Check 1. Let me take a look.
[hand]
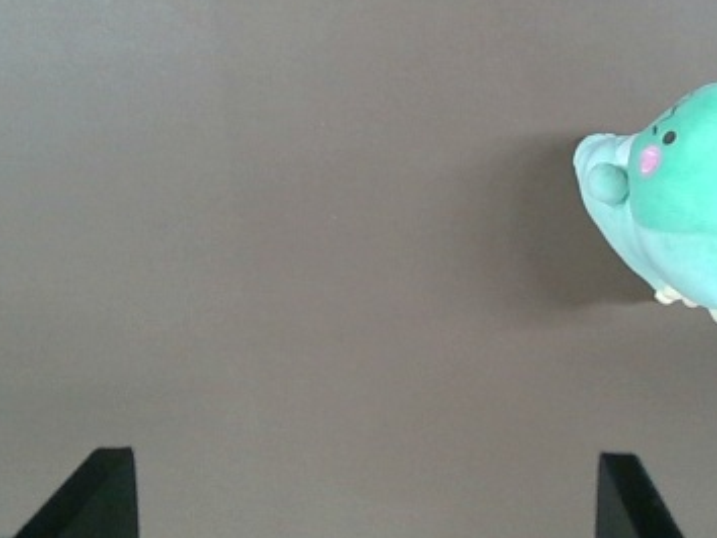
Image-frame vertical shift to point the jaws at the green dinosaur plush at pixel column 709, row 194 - up
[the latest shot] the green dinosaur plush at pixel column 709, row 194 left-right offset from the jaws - right: 0.159 metres
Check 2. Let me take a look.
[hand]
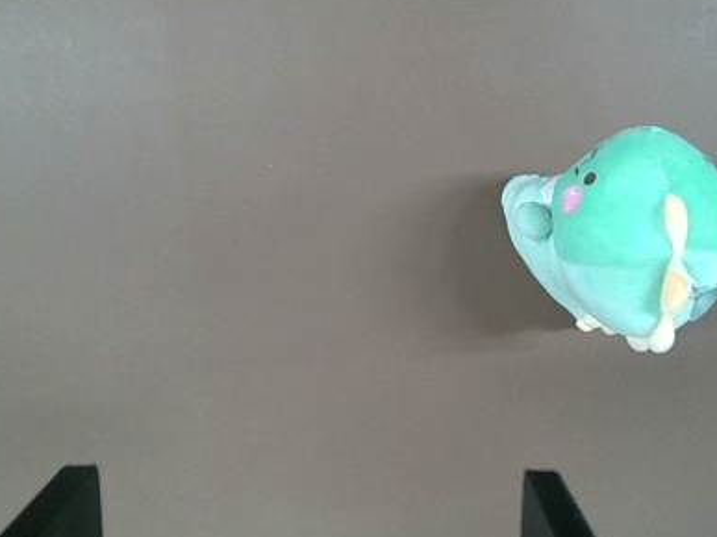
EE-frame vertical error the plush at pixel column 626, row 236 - up: 0.027 metres
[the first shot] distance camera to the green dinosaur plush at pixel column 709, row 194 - 0.403 metres
